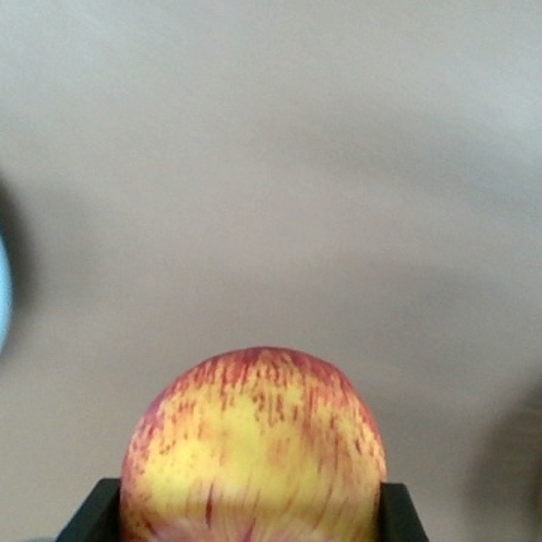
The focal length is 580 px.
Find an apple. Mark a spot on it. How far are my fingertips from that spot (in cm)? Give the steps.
Where the fingertips would meet: pixel (252, 528), depth ≈ 16.4 cm
Apple: pixel (255, 470), depth ≈ 12.6 cm
Forward = object depth - fingertip depth = 12.6 - 16.4 = -3.8 cm
Right of the fingertips ≈ 0.3 cm
Down from the fingertips ≈ -2.7 cm
Straight-line distance = √(forward² + right² + down²) = √((-3.8)² + 0.3² + (-2.7)²) = 4.7 cm
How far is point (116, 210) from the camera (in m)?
0.337
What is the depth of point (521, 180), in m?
0.346
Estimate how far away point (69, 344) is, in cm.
36.7
